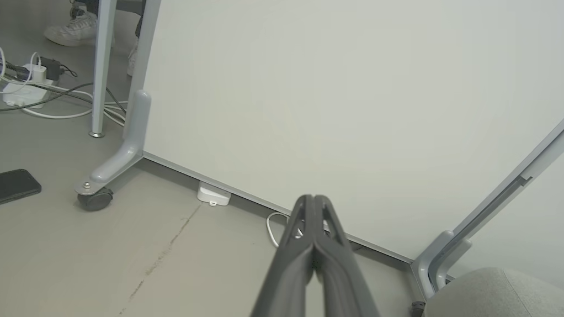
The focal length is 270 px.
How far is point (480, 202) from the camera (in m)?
0.815
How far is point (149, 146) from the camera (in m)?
0.735
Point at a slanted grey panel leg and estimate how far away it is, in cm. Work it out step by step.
Location: (128, 154)
Opposite edges: (94, 193), (149, 108)
Apparent size = sqrt((149 - 94)**2 + (193 - 108)**2) = 101 px
Actual size ~ 24.4 cm
Depth = focal length * actual size / apparent size = 270 * 24.4 / 101 = 65.2 cm
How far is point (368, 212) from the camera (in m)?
0.840
